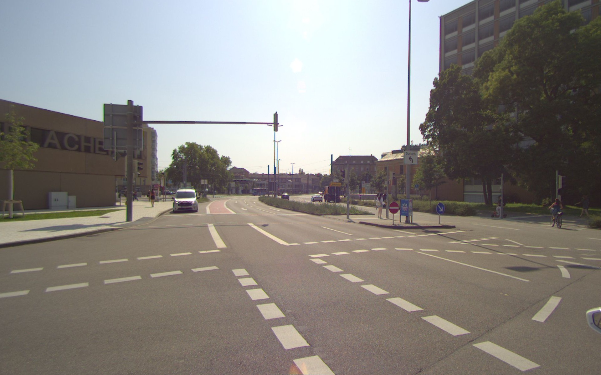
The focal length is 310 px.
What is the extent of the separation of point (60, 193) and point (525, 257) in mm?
30141

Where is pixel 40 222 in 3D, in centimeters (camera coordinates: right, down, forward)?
(-1143, 137, 1345)

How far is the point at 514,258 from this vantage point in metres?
7.66

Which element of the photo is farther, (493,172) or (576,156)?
(493,172)

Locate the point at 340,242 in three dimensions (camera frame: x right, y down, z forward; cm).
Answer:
(109, 150, 902)

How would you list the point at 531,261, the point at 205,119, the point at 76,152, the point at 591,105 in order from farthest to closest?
the point at 591,105
the point at 76,152
the point at 205,119
the point at 531,261

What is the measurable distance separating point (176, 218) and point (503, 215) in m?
24.3

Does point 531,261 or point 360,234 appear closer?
point 531,261

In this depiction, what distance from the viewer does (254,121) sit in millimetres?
18550

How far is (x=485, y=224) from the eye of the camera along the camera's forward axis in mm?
17175

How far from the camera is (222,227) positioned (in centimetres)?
1222

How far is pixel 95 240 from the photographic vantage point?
9.09 meters

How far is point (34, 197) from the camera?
23.4 meters

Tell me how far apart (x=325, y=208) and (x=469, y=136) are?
57.6ft

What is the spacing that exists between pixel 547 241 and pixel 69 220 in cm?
1986

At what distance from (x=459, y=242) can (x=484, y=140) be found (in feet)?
81.0

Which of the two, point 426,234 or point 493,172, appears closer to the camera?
point 426,234

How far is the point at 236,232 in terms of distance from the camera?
10888 mm

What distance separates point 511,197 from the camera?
43684mm

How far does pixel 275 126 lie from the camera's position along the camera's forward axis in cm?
1924

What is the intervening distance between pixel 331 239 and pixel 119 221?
10959 mm

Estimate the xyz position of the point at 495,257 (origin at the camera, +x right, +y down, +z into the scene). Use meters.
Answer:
(4.81, 1.61, 7.68)

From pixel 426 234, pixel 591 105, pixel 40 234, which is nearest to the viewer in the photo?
pixel 40 234
